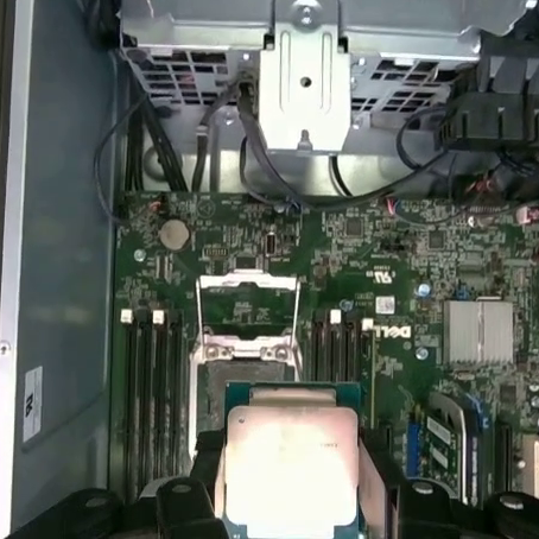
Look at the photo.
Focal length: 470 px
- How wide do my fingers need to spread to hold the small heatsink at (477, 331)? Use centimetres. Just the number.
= 4.8
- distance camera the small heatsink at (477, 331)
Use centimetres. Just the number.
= 31.6
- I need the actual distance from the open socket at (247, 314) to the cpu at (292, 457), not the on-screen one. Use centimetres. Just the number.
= 17.5
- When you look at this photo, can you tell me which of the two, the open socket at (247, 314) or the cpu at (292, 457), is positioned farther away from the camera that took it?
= open socket
